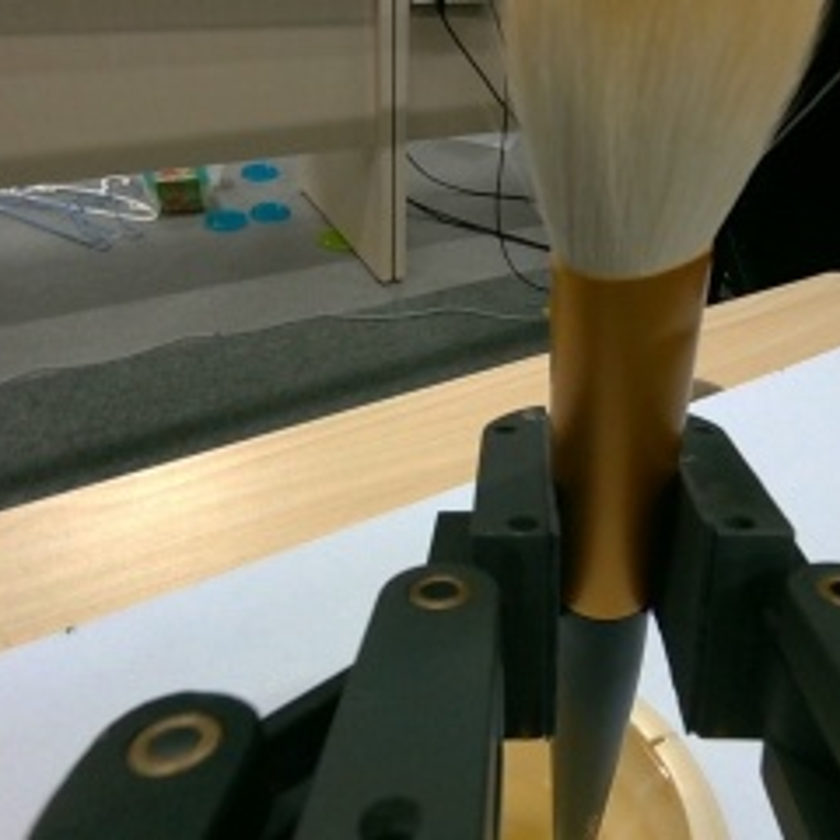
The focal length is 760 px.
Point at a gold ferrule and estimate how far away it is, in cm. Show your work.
Location: (624, 323)
Edge pixels: (554, 435), (680, 435)
Size in the image = 680 − 554 = 126 px
Physical size ≈ 1.4 cm
Distance from the camera = focal length × physical size ÷ size in the image = 760 × 1.4 ÷ 126 = 8.4 cm
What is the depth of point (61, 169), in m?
1.313
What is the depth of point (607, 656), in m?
0.102
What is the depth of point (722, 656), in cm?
8.0
